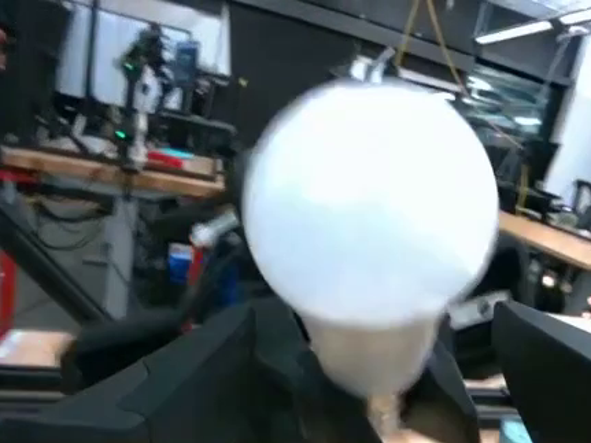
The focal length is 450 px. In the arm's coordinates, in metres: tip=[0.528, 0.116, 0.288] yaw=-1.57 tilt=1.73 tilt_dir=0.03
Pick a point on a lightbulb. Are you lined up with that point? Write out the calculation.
Lightbulb: at (370, 247)
Where the gripper would land if lowered straight down: (368, 392)
Error right in the image ≈ -0.009 m
Error up in the image ≈ -0.018 m, after correcting for the viewing angle (in raw pixels, the point is above the landing spot)
Image right, in the arm's axes = (cos(yaw), sin(yaw)) = (cos(-1.57), sin(-1.57)) = (0.001, -1.000)
Image up, in the arm's axes = (-sin(yaw), cos(yaw)) = (1.000, 0.001)
Move = error right × image right + error up × image up = -0.009 × (0.001, -1.000) + (-0.018) × (1.000, 0.001) = (-0.018, 0.009) m
New position = tip + move = (0.528, 0.116) + (-0.018, 0.009) = (0.510, 0.125) m
Distance to move = √((-0.018)² + 0.009²) = 0.02012 m
Lined up (within 0.02 m)? 0.02012 ≥ 0.02, so no
